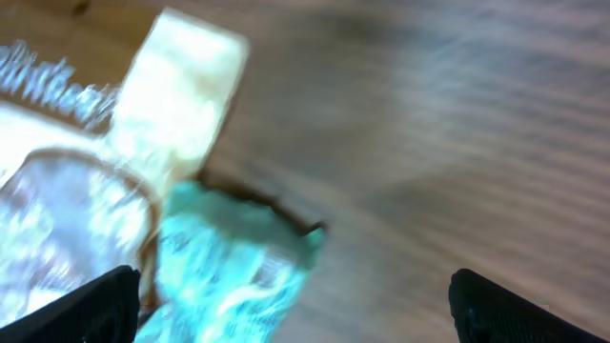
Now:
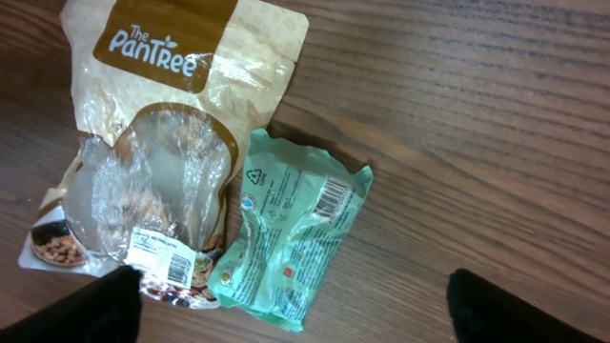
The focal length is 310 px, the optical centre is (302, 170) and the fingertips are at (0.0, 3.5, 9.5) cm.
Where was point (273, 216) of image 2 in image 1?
[197, 291]
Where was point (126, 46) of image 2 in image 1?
[4, 72]
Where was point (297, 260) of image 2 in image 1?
[231, 337]
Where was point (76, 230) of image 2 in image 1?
out of view
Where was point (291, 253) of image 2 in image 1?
[223, 330]
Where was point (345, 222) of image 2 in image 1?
[289, 297]
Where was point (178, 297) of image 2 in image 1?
out of view
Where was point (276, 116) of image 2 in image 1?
[210, 162]
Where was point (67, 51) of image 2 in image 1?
out of view
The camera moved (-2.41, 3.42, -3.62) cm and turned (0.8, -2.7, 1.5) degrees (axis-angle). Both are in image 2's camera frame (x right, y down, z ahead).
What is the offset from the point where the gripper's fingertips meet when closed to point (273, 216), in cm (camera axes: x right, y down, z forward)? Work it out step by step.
Same point in image 1: (197, 291)
Lens distortion: small
Corrected for the turn = (197, 291) rotated by (-0.8, 2.7, -1.5) degrees = (216, 297)
Disparity in y = 297 − 216 = 81 px
Pixels from centre = 297 − 170 = 127 px
Depth = (focal length × move down − pixels from centre × move ahead) / disparity = (310 × 3.42 − 127 × (-3.62)) / 81 = (1060.2 − (-459.74)) / 81 = 1519.94 / 81 = 18.8 cm
Right of the camera = (x − centre x) × depth / focal length = (273 − 302) × 18.8 / 310 = -1.8 cm
Down from the camera = (y − centre y) × depth / focal length = (216 − 170) × 18.8 / 310 = 2.8 cm
From the fingertips = (right, down, depth) − fingertips = (-1.8, 2.8, 18.8) − (0.0, 3.5, 9.5) = (-1.8, -0.7, 9.3) cm
Would closing now pinch that exact spot? no
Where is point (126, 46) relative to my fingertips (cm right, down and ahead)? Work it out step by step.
Same point in image 1: (4, 72)
Lens distortion: small
Corrected for the turn = (4, 72) rotated by (-0.8, 2.7, -1.5) degrees = (30, 88)
Disparity in x = 30 − 126 = -96 px
Pixels from centre = 30 − 302 = -272 px
Depth = (focal length × move right − pixels from centre × move ahead) / disparity = (310 × (-2.41) − (-272) × (-3.62)) / (-96) = (-747.1 − 984.64) / (-96) = -1731.74 / (-96) = 18.0 cm
Right of the camera = (x − centre x) × depth / focal length = (126 − 302) × 18.0 / 310 = -10.2 cm
Down from the camera = (y − centre y) × depth / focal length = (46 − 170) × 18.0 / 310 = -7.2 cm
From the fingertips = (right, down, depth) − fingertips = (-10.2, -7.2, 18.0) − (0.0, 3.5, 9.5) = (-10.2, -10.7, 8.5) cm
Would closing now pinch that exact spot? no
